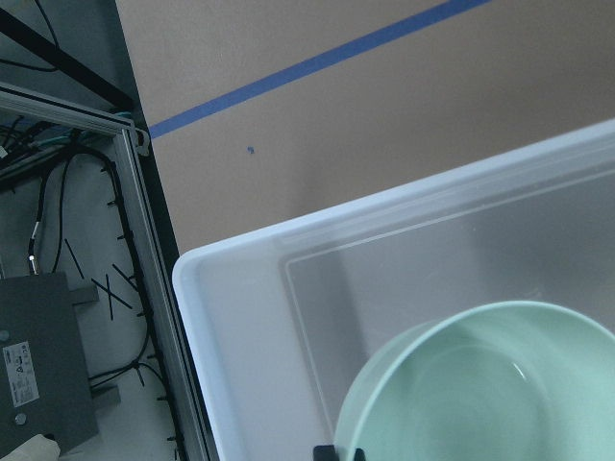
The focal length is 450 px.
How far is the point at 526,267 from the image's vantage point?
0.26 meters

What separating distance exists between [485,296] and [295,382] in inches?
5.43

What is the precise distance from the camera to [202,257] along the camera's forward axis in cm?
21.8

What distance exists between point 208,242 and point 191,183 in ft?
0.15

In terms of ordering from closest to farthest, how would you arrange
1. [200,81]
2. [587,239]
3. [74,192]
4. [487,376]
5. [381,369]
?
[381,369], [487,376], [587,239], [200,81], [74,192]

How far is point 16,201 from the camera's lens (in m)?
1.40

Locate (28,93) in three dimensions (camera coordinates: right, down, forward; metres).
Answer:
(-0.619, -0.309, 0.986)

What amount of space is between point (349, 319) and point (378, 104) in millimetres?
140

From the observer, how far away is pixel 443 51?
0.888ft

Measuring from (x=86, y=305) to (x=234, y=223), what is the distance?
3.900ft

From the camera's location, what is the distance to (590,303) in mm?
246

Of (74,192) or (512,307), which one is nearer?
(512,307)

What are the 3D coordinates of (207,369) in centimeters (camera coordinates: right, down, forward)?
(-5.0, 6.7, 22.0)

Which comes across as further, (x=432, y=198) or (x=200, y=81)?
(x=200, y=81)

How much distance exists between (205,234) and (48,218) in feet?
4.11

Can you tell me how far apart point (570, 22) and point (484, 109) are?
0.06 m

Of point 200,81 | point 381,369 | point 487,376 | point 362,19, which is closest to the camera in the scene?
point 381,369

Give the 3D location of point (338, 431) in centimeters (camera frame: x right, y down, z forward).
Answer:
(1.2, 8.0, 17.9)

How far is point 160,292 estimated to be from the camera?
123.1cm

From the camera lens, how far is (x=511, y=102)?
0.849ft

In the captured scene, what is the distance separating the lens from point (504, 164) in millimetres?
170

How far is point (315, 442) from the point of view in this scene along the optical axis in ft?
0.99

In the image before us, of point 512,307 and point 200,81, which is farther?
point 200,81
